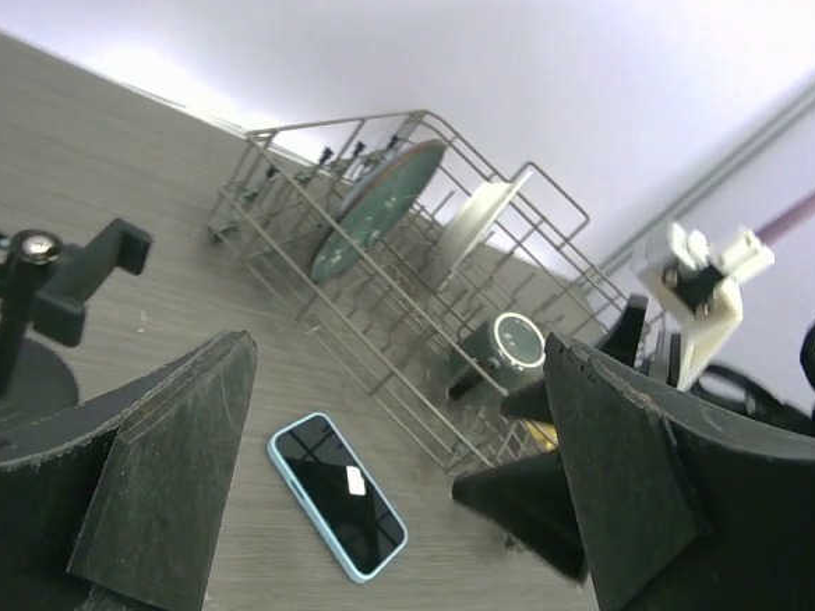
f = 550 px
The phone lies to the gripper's left.
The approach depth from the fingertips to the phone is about 3.9 in.
